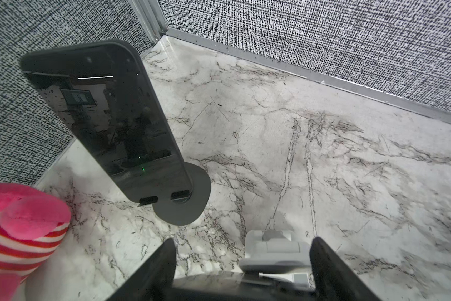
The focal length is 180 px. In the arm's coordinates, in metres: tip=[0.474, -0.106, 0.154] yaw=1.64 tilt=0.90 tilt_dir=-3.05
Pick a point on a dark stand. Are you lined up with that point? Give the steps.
Dark stand: pixel (190, 203)
Going straight down, the gripper lands at: (243, 240)
Offset right in the image ≈ -0.076 m
Offset up in the image ≈ 0.044 m
Image right, in the arm's axes = (cos(yaw), sin(yaw)) = (cos(1.64), sin(1.64)) = (-0.069, 0.998)
Image up, in the arm's axes = (-sin(yaw), cos(yaw)) = (-0.998, -0.069)
Move = offset right × image right + offset up × image up = -0.076 × (-0.069, 0.998) + 0.044 × (-0.998, -0.069) = (-0.039, -0.079) m
Goal = tip + move = (0.474, -0.106) + (-0.039, -0.079) = (0.435, -0.185) m
Distance to move = √((-0.039)² + (-0.079)²) = 0.088 m
Lined up (within 0.02 m)? 0.088 ≥ 0.02, so no
